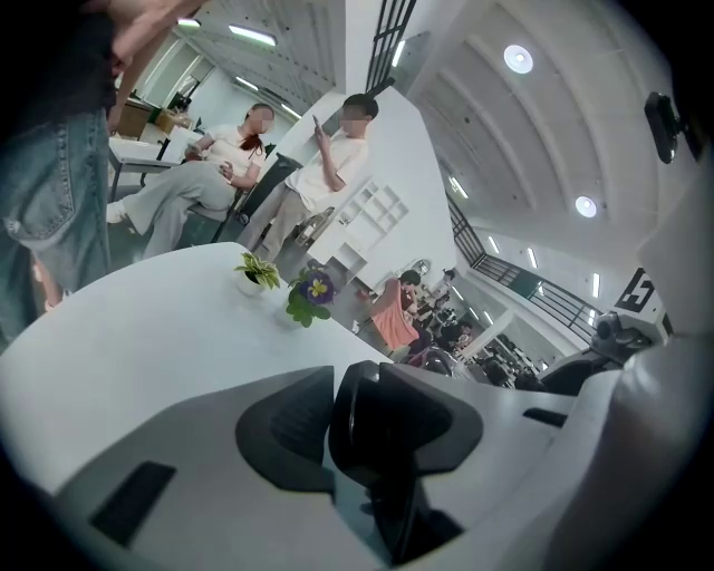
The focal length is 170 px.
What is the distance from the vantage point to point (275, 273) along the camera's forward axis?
32.4 cm

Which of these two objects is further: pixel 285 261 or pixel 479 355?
pixel 479 355

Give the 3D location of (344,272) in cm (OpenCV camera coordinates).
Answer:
(-24.6, -18.5, 379.1)

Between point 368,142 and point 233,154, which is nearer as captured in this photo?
point 233,154

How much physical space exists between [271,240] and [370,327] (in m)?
1.97

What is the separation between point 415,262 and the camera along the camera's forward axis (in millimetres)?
3910

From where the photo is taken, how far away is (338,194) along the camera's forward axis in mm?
3153

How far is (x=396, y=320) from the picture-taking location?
1.93 m

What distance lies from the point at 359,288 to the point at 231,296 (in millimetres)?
3550

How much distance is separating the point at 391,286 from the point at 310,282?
6.076 feet

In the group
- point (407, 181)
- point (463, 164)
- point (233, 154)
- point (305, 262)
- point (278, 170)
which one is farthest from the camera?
point (463, 164)

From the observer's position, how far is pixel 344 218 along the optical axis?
10.597 ft

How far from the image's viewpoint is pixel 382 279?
156.64 inches

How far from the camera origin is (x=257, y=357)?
9.28 inches

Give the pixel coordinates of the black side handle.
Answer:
(385,414)

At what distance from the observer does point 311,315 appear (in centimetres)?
29.4

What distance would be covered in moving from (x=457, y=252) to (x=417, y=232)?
3129 mm

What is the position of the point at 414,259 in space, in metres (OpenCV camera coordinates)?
(1.407, -0.512, 3.866)
